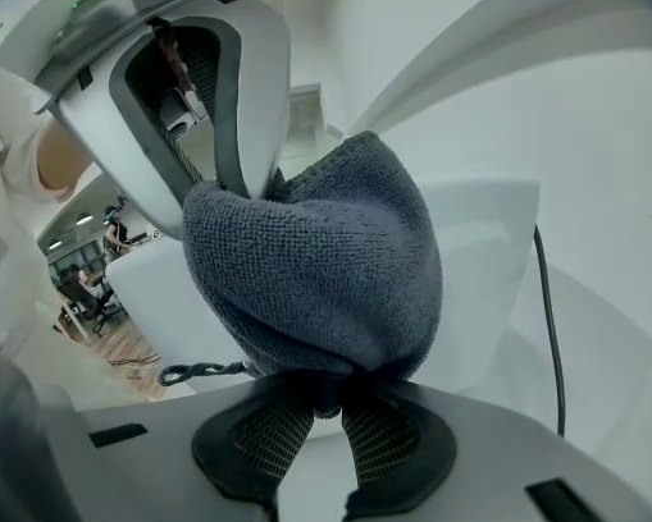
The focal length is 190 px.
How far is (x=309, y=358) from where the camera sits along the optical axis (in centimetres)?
7.7

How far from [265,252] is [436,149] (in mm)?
1106

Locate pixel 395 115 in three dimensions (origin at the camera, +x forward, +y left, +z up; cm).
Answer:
(105.4, -43.8, 94.0)

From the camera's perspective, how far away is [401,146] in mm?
1170

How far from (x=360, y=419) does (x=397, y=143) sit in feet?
5.002

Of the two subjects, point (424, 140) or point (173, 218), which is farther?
point (424, 140)

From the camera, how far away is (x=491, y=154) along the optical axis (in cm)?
51.9

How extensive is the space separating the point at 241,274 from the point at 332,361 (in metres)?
0.054

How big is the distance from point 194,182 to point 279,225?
3.6cm

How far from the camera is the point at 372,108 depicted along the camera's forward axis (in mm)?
1164

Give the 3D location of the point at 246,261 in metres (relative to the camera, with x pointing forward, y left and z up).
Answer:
(0.063, 0.027, 0.000)

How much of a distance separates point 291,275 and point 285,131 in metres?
0.052

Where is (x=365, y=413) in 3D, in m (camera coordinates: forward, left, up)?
(0.079, -0.020, -0.076)

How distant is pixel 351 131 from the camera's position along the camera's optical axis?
178.4 cm

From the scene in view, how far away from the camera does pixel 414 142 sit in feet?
3.300

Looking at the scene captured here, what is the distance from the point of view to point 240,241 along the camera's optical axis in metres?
0.061

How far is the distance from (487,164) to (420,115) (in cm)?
53.3

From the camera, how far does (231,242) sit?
62 mm

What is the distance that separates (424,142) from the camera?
908 millimetres
